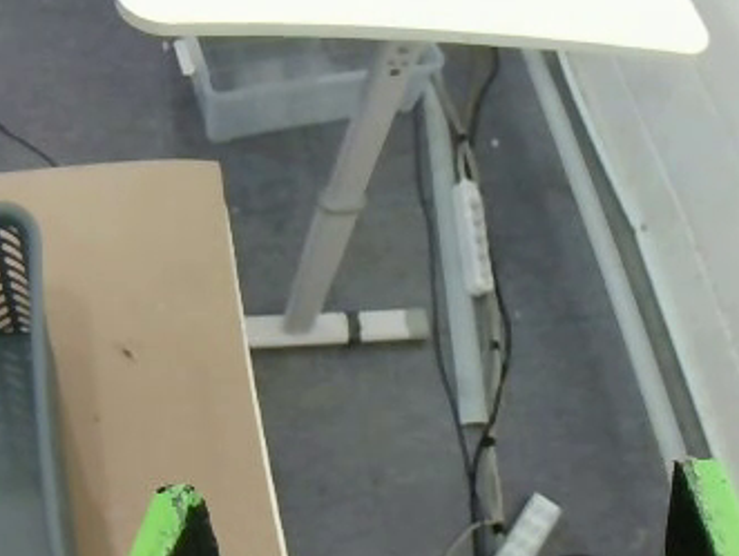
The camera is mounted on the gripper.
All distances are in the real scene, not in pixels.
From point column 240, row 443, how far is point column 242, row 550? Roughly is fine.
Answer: 6 cm
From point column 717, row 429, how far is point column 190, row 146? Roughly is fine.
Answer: 122 cm
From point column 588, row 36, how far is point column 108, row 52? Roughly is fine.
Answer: 131 cm
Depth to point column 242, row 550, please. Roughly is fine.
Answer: 44 cm
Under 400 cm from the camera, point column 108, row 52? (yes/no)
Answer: yes
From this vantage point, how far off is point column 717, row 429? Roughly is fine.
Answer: 149 cm
